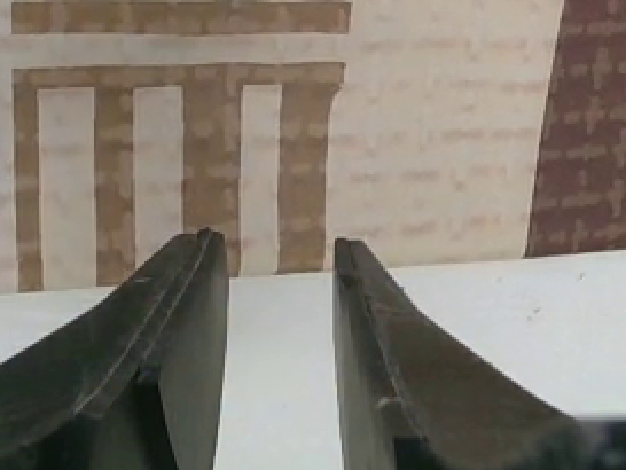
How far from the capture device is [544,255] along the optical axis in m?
0.26

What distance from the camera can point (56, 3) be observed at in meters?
0.19

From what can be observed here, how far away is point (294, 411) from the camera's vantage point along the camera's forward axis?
262 millimetres

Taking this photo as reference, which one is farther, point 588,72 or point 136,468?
point 588,72

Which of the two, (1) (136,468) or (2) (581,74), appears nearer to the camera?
(1) (136,468)

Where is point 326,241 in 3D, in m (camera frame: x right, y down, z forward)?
(0.003, 0.001, 0.233)

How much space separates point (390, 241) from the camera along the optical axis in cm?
24.0

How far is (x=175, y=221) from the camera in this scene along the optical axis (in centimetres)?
21.7

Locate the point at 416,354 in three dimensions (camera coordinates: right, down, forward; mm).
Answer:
(11, 12, 95)

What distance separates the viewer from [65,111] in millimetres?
200

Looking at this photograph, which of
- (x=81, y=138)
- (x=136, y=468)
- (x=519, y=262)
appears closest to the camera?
(x=136, y=468)

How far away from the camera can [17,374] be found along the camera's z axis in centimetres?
8.9

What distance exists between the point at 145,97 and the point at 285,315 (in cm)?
7.4

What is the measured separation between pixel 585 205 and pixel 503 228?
27mm

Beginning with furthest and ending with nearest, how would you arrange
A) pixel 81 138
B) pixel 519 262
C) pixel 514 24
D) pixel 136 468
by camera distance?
pixel 519 262 > pixel 514 24 > pixel 81 138 > pixel 136 468

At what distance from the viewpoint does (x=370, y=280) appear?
0.396 feet

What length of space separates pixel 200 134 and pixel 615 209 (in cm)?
12.5

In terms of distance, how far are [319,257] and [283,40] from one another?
58mm

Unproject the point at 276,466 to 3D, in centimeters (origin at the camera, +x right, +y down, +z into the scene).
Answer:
(-1.1, 6.7, 26.9)

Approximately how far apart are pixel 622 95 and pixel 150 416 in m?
0.19

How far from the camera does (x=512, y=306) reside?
0.885 ft

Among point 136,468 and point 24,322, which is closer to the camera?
point 136,468

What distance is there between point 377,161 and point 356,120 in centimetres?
1.3
